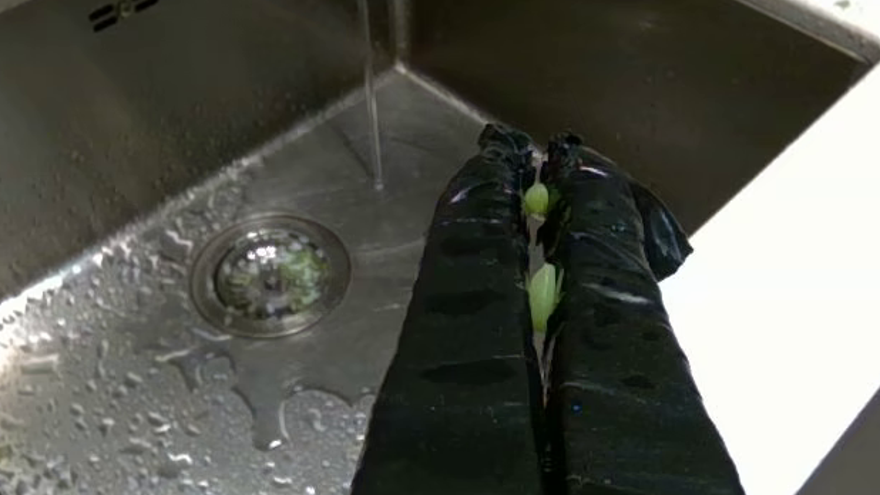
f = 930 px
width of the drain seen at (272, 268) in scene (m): 0.11
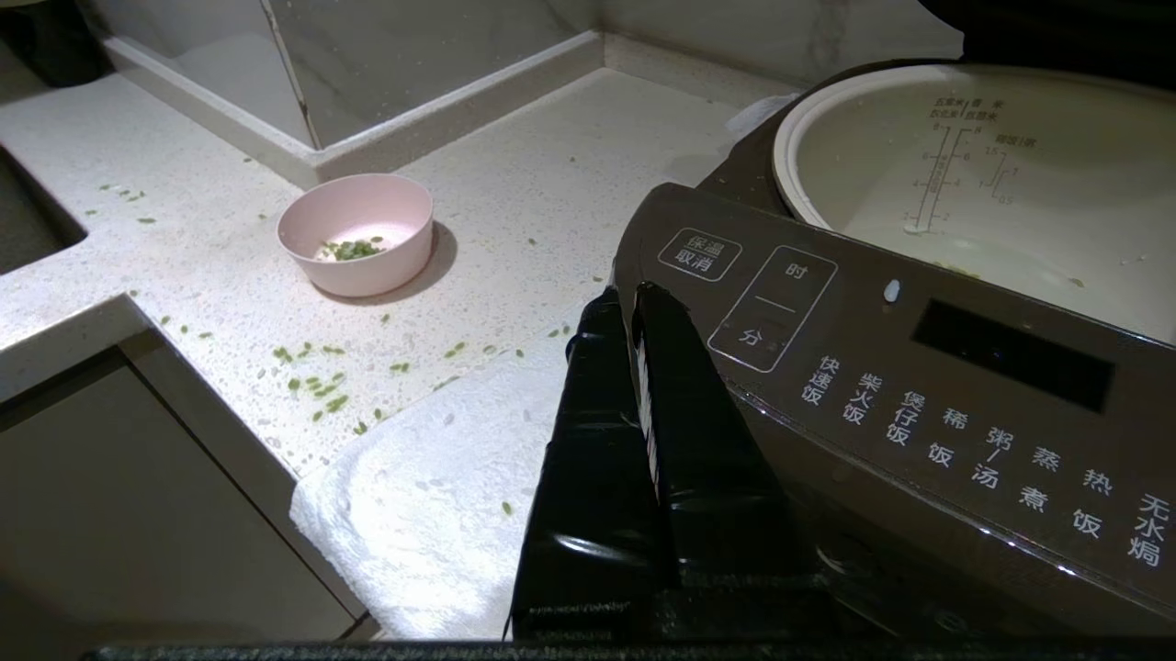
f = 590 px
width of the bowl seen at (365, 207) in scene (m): 0.12
